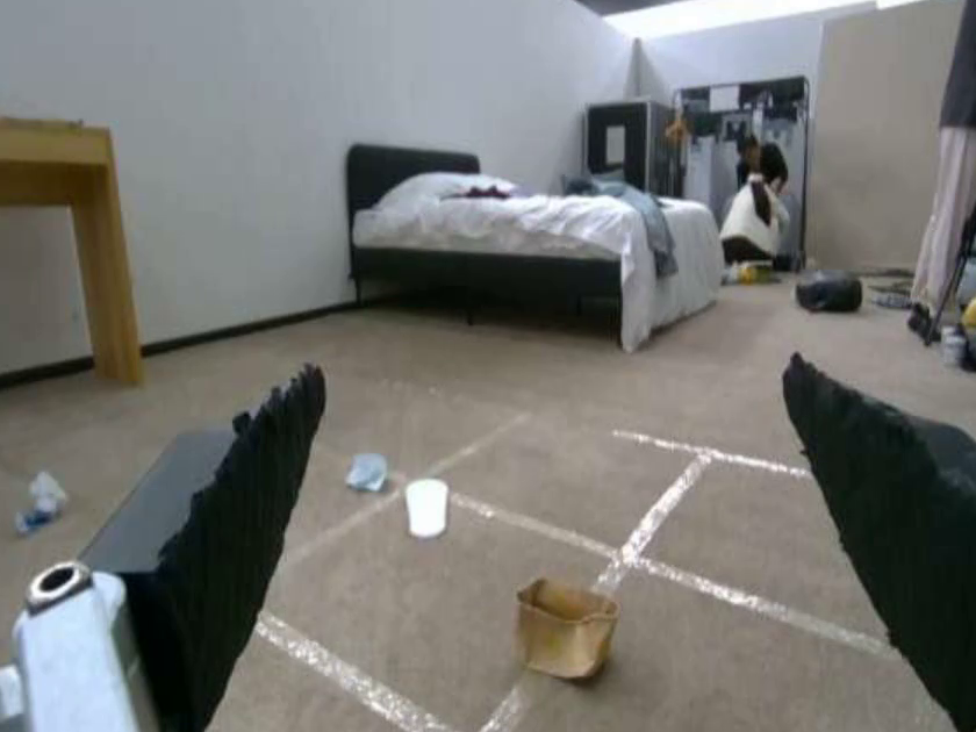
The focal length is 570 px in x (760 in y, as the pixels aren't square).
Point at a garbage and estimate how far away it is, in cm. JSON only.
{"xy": [567, 624], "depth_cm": 94.5}
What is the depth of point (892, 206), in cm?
528.3
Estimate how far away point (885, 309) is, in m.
3.638
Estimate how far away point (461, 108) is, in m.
4.752
